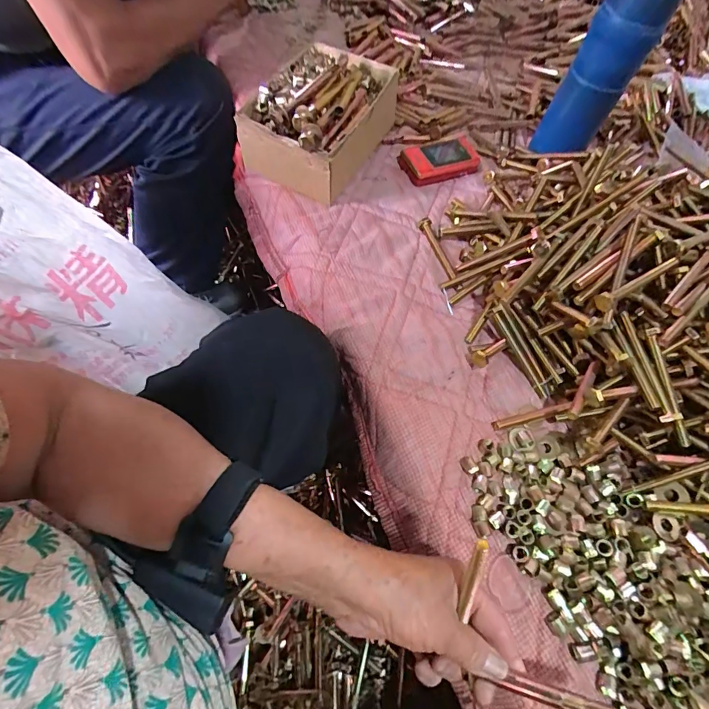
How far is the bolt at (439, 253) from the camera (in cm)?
49.7
